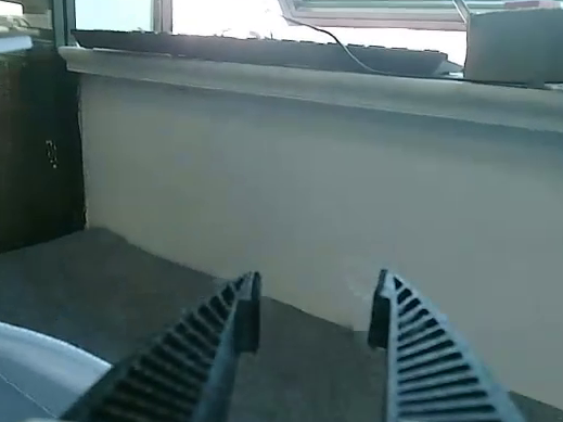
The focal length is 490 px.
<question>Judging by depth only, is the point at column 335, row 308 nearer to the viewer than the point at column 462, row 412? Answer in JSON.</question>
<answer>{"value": false}</answer>
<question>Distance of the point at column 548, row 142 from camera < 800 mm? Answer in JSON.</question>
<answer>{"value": true}</answer>
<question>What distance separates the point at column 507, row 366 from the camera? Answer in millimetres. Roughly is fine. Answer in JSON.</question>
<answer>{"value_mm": 431}</answer>
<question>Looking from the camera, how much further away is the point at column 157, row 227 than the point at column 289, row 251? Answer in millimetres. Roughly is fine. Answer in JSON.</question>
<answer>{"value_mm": 109}</answer>
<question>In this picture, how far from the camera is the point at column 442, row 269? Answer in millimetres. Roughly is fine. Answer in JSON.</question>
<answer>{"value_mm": 439}</answer>
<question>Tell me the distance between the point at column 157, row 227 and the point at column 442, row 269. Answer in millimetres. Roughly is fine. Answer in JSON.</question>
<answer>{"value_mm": 364}</answer>
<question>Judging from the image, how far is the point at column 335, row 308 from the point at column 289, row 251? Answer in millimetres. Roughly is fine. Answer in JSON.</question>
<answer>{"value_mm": 77}</answer>
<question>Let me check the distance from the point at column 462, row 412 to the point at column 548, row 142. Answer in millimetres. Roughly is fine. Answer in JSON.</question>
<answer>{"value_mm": 346}</answer>
